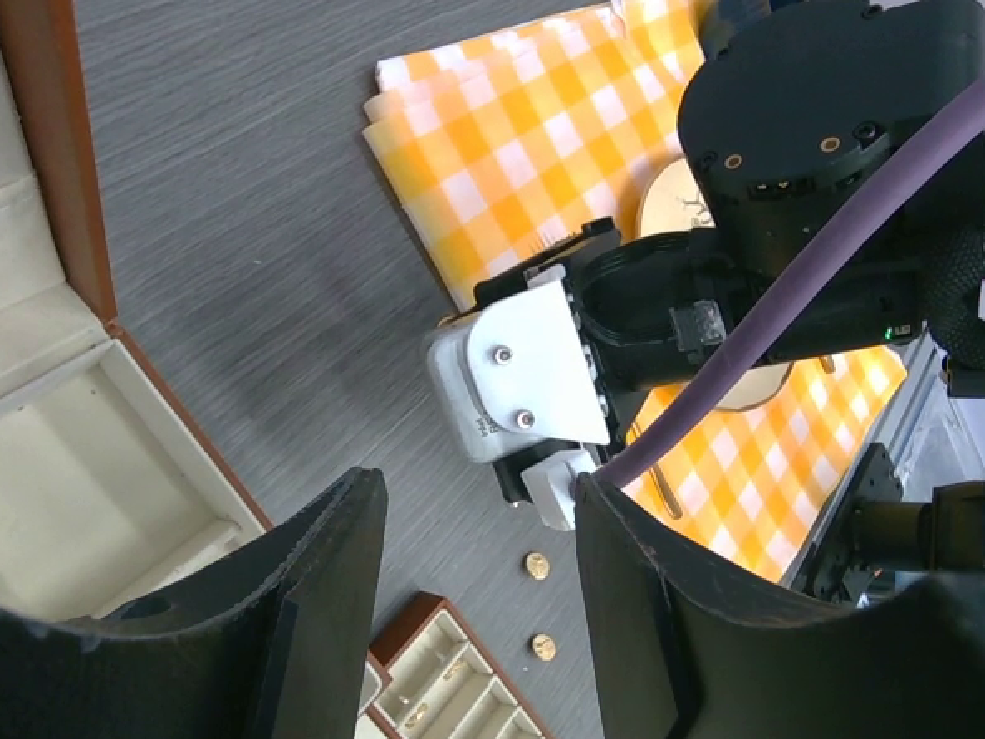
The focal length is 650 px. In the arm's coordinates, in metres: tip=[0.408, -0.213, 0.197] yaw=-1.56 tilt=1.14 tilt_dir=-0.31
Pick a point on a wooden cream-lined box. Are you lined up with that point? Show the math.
Wooden cream-lined box: pixel (97, 497)
Going straight down, the gripper lands at: (253, 496)
Gap right in the picture: about -0.062 m
Gap up in the picture: about -0.001 m
Picture right, in the arm's axes = (cos(yaw), sin(yaw)) = (cos(-1.56), sin(-1.56)) = (0.011, -1.000)
Picture up, in the arm's axes = (-sin(yaw), cos(yaw)) = (1.000, 0.011)
Move = gap right * picture right + gap up * picture up = -0.062 * (0.011, -1.000) + (-0.001) * (1.000, 0.011) = (-0.002, 0.062) m
Goal = tip + move = (0.408, -0.213) + (-0.002, 0.062) = (0.406, -0.151) m
Distance to move = sqrt((-0.002)^2 + 0.062^2) = 0.062 m
Lined up (within 0.02 m)? 0.062 >= 0.02, so no
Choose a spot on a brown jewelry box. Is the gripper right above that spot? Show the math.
Brown jewelry box: pixel (450, 709)
Going straight down, the gripper lands at: (253, 496)
Gap right in the picture: about 0.104 m
Gap up in the picture: about -0.108 m
Picture right, in the arm's axes = (cos(yaw), sin(yaw)) = (cos(-1.56), sin(-1.56)) = (0.011, -1.000)
Picture up, in the arm's axes = (-sin(yaw), cos(yaw)) = (1.000, 0.011)
Move = gap right * picture right + gap up * picture up = 0.104 * (0.011, -1.000) + (-0.108) * (1.000, 0.011) = (-0.107, -0.105) m
Goal = tip + move = (0.408, -0.213) + (-0.107, -0.105) = (0.301, -0.318) m
Distance to move = sqrt((-0.107)^2 + (-0.105)^2) = 0.150 m
Lined up (within 0.02 m)? 0.150 >= 0.02, so no
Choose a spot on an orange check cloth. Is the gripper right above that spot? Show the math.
Orange check cloth: pixel (520, 133)
Going straight down, the gripper lands at: (253, 496)
Gap right in the picture: about 0.146 m
Gap up in the picture: about 0.224 m
Picture right, in the arm's axes = (cos(yaw), sin(yaw)) = (cos(-1.56), sin(-1.56)) = (0.011, -1.000)
Picture up, in the arm's axes = (-sin(yaw), cos(yaw)) = (1.000, 0.011)
Move = gap right * picture right + gap up * picture up = 0.146 * (0.011, -1.000) + 0.224 * (1.000, 0.011) = (0.226, -0.144) m
Goal = tip + move = (0.408, -0.213) + (0.226, -0.144) = (0.634, -0.357) m
Distance to move = sqrt(0.226^2 + (-0.144)^2) = 0.268 m
Lined up (within 0.02 m)? 0.268 >= 0.02, so no
